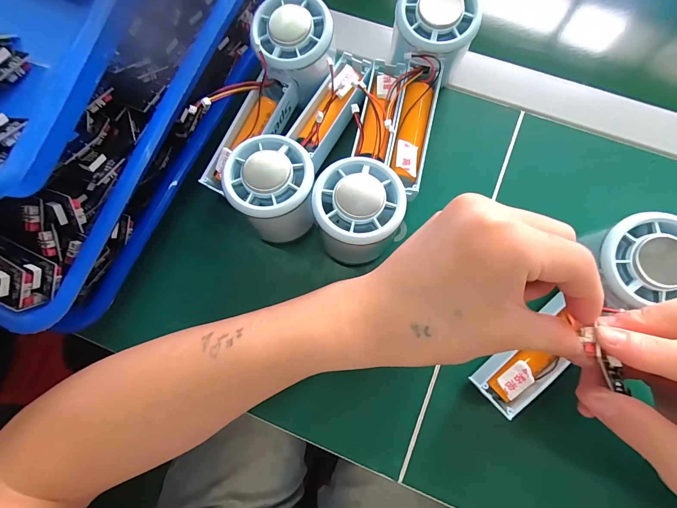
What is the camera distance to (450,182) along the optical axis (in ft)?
0.871

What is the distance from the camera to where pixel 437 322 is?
0.152 m

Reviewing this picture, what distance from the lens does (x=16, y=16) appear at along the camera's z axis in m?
0.210

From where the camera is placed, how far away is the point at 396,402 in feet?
0.775

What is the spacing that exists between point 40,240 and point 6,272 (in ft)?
0.078

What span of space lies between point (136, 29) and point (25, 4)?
7.6cm

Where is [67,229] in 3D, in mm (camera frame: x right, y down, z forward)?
(-167, -15, 204)

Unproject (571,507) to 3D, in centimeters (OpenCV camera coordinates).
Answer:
(15.5, 16.9, 22.1)

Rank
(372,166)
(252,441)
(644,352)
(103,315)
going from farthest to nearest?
1. (252,441)
2. (103,315)
3. (372,166)
4. (644,352)

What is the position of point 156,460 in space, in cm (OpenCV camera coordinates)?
(-12.1, 13.8, 22.1)

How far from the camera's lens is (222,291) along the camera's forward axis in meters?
0.264

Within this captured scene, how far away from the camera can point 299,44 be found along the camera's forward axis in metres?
0.227

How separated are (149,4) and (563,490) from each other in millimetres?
419

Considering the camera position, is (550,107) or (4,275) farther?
(550,107)

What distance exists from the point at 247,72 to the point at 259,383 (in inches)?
9.02

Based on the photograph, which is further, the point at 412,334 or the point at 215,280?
the point at 215,280

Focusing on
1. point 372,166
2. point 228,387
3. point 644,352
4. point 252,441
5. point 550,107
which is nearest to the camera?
point 644,352

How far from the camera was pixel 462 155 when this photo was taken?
27.2 centimetres

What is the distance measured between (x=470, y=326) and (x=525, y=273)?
3.4 cm

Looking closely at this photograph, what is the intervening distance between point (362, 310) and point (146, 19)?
230 mm

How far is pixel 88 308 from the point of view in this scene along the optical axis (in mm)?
233

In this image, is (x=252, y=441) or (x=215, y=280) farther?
(x=252, y=441)

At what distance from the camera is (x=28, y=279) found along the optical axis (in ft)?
0.628
